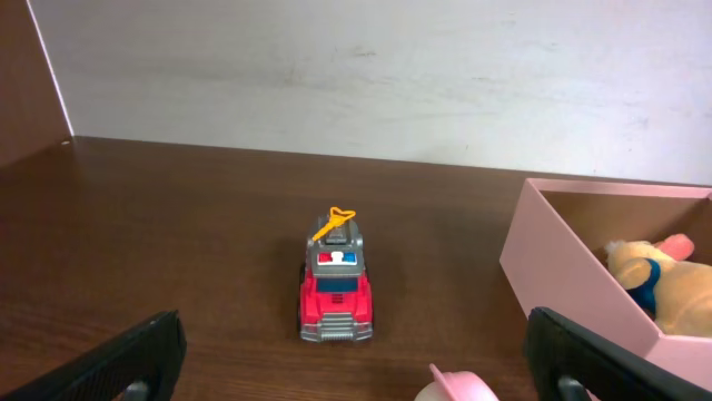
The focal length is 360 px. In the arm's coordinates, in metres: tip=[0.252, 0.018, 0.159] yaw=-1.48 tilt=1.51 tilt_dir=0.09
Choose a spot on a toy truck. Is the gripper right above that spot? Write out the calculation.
Toy truck: pixel (335, 318)
Going straight down, the gripper lands: below the image
Error right in the image ≈ -0.009 m
Error up in the image ≈ 0.131 m
Image right, in the arm's axes = (cos(yaw), sin(yaw)) = (cos(-1.48), sin(-1.48)) = (0.091, -0.996)
Image up, in the arm's axes = (-sin(yaw), cos(yaw)) = (0.996, 0.091)
Move = error right × image right + error up × image up = -0.009 × (0.091, -0.996) + 0.131 × (0.996, 0.091) = (0.130, 0.021) m
Goal = tip + move = (0.252, 0.018) + (0.130, 0.021) = (0.382, 0.039) m
Distance to move = √(0.130² + 0.021²) = 0.132 m
Lined up (within 0.02 m)? 0.132 ≥ 0.02, so no
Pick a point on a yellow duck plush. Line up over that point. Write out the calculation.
Yellow duck plush: pixel (665, 283)
Going straight down, the gripper lands: below the image
Error right in the image ≈ 0.269 m
Error up in the image ≈ 0.165 m
Image right, in the arm's axes = (cos(yaw), sin(yaw)) = (cos(-1.48), sin(-1.48)) = (0.091, -0.996)
Image up, in the arm's axes = (-sin(yaw), cos(yaw)) = (0.996, 0.091)
Move = error right × image right + error up × image up = 0.269 × (0.091, -0.996) + 0.165 × (0.996, 0.091) = (0.189, -0.253) m
Goal = tip + move = (0.252, 0.018) + (0.189, -0.253) = (0.441, -0.235) m
Distance to move = √(0.189² + (-0.253)²) = 0.316 m
Lined up to begin with (within 0.02 m)? 0.316 ≥ 0.02, so no
